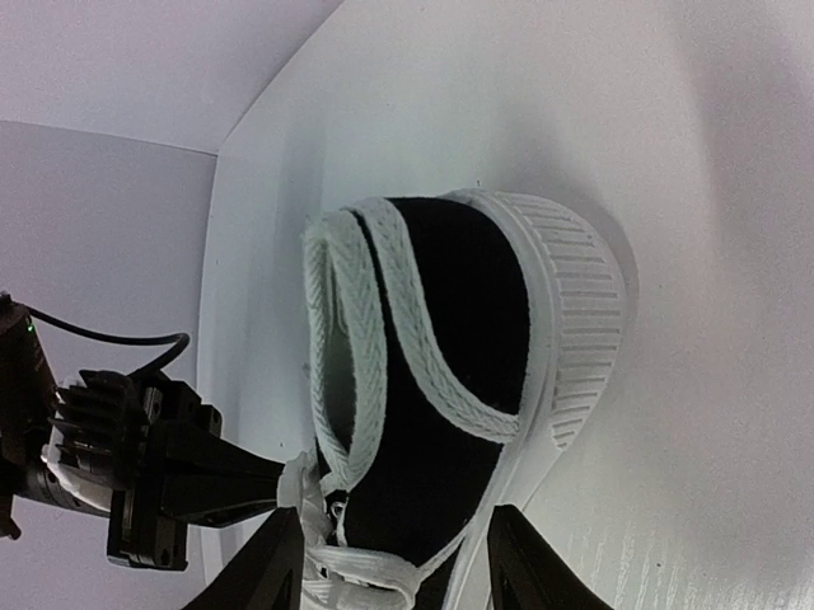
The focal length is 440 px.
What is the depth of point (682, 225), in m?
0.11
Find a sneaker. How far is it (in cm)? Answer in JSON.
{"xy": [467, 308], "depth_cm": 9.4}
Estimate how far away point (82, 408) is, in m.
0.11
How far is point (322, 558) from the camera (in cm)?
11.4
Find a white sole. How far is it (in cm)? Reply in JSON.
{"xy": [580, 314], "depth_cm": 10.7}
